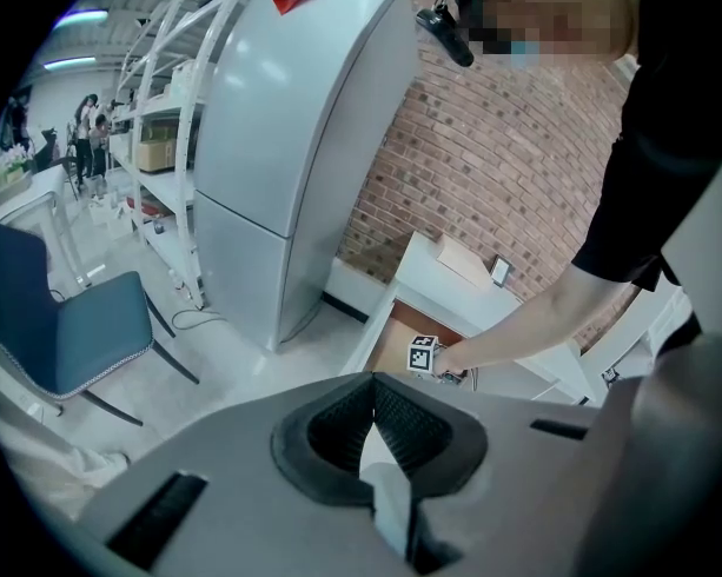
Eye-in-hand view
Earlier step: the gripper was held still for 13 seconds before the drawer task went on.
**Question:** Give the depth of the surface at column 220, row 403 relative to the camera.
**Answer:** 585 millimeters.

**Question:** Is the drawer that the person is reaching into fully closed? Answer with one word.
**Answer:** No

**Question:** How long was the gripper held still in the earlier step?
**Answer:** It was held still for 13 seconds.

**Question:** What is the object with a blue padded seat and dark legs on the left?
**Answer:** It is a chair.

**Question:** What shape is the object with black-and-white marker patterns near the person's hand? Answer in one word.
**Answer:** Cube

